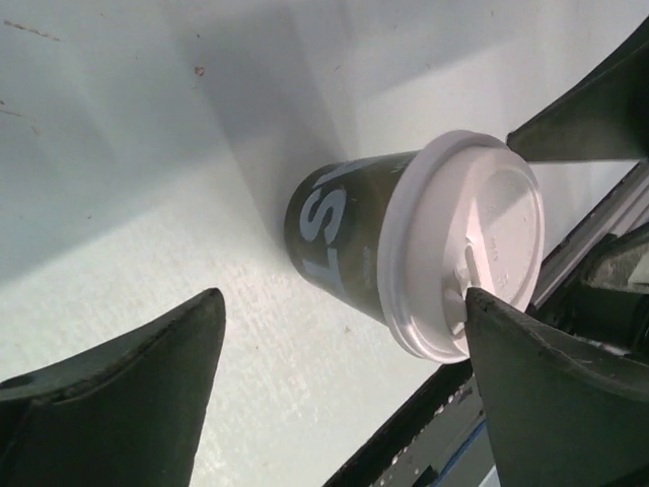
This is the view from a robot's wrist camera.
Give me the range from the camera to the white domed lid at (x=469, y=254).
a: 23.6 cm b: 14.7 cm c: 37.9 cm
b
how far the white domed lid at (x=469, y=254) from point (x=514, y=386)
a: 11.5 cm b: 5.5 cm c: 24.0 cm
b
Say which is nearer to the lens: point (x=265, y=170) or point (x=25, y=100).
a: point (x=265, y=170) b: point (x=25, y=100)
b
